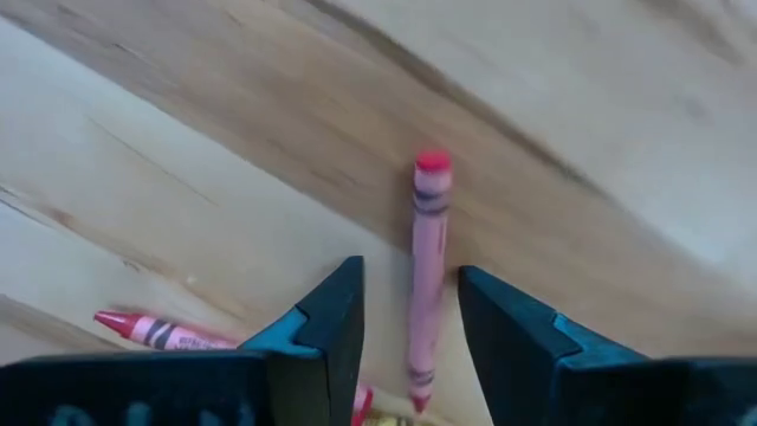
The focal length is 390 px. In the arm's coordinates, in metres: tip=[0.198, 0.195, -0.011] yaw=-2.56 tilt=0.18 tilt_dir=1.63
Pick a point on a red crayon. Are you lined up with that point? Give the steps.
Red crayon: pixel (425, 278)
Where the gripper would land: (421, 278)
Gap right in the picture ~ 0.001 m
Gap up in the picture ~ 0.004 m
Picture right, in the arm's axes = (cos(yaw), sin(yaw)) = (cos(-2.56), sin(-2.56)) = (-0.836, -0.549)
Picture up, in the arm's axes = (-sin(yaw), cos(yaw)) = (0.549, -0.836)
Move = gap right * picture right + gap up * picture up = 0.001 * (-0.836, -0.549) + 0.004 * (0.549, -0.836) = (0.001, -0.004) m
New position = tip + move = (0.198, 0.195) + (0.001, -0.004) = (0.199, 0.191) m
Distance to move = sqrt(0.001**2 + (-0.004)**2) = 0.004 m
Lined up (within 0.02 m)? 0.004 < 0.02, so yes
